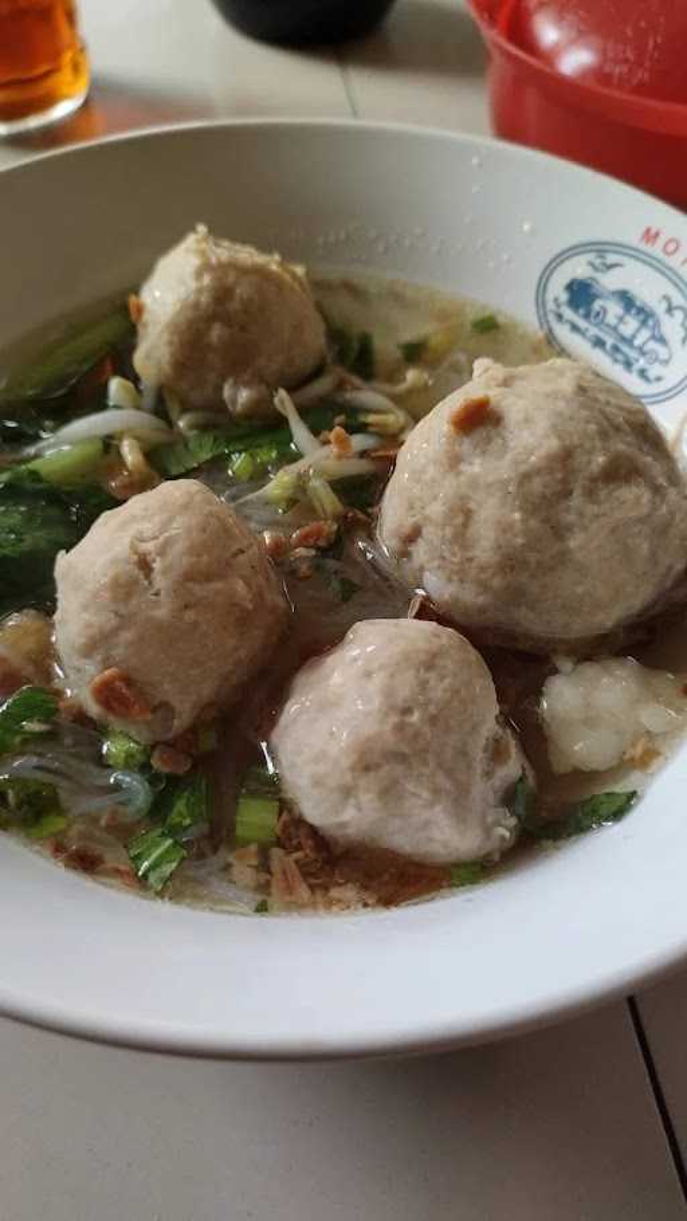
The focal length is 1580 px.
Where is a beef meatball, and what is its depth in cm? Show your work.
Location: (165, 611)
Edge pixels: (120, 726), (208, 490)
Size in pixels = √((208 - 120)² + (726 - 490)²) = 252 px
Real size ≈ 3.8 cm
Distance = focal length × real size / size in pixels = 1580 × 3.8 / 252 = 23.8 cm
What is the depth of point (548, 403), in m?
0.245
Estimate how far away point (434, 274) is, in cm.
31.7
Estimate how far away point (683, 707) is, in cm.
24.8
